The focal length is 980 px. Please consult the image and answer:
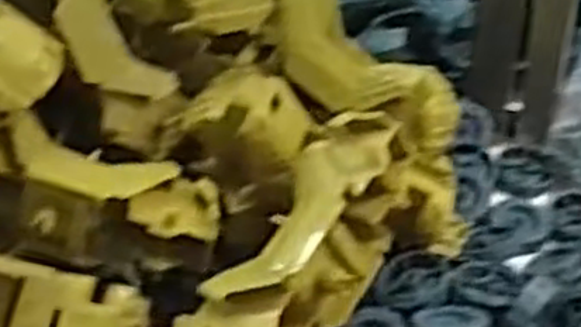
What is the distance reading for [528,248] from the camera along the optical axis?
0.59 meters

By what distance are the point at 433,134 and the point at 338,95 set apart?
6.3 cm

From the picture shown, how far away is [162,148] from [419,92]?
15.6 cm

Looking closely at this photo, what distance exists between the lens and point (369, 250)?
525 millimetres

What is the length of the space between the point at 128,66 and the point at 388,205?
0.563ft

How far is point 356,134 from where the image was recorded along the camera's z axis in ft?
1.74

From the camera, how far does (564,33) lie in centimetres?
61.7

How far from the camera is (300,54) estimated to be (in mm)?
603

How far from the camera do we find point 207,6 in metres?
0.55

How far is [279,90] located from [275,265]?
125 mm

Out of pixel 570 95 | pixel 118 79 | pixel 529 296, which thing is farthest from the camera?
pixel 570 95

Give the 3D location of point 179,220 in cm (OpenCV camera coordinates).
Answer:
(-6.0, 3.1, 54.0)

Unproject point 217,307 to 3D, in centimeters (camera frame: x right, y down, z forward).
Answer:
(-3.6, 7.1, 49.2)

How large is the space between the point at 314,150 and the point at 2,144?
170mm

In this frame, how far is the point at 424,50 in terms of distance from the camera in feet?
2.29

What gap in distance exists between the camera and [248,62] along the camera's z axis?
0.62 m

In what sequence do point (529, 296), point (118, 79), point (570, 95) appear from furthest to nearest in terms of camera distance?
point (570, 95) > point (118, 79) > point (529, 296)

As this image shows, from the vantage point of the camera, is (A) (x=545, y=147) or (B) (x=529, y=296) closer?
(B) (x=529, y=296)

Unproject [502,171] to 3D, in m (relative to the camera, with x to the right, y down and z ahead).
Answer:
(0.141, 0.005, 0.649)

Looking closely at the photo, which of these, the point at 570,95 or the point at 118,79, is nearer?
the point at 118,79

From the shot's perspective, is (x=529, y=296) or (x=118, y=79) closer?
(x=529, y=296)

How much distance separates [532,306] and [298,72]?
20.7 centimetres

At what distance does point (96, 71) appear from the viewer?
0.56 m
